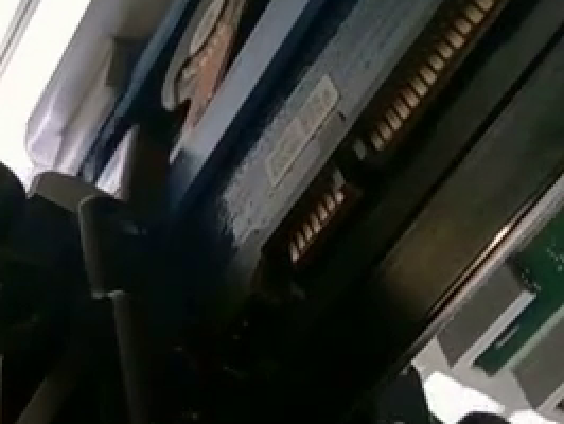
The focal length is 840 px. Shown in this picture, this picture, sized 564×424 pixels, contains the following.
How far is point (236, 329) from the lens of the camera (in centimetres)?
10.9

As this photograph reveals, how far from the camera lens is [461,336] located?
27.0 cm

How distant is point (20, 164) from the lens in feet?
0.83

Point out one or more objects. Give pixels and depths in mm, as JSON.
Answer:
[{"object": "disk", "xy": [393, 102], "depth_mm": 103}]

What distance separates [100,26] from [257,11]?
0.09 meters

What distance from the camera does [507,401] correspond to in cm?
30.7

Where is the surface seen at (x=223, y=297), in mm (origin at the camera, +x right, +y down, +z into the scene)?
(-8, 11, 112)

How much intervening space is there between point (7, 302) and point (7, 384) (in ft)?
0.04

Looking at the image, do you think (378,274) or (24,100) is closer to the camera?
(378,274)

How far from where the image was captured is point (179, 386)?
0.09 m

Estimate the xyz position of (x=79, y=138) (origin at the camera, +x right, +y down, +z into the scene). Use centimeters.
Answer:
(-5.7, -2.0, 23.1)

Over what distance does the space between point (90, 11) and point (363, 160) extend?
0.483 feet

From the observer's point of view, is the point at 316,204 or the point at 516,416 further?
the point at 516,416

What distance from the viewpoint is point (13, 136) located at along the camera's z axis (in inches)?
9.83

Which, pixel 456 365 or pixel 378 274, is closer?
pixel 378 274

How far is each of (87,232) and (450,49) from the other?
51mm

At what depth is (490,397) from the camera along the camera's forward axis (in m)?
0.31

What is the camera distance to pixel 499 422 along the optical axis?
4.94 inches
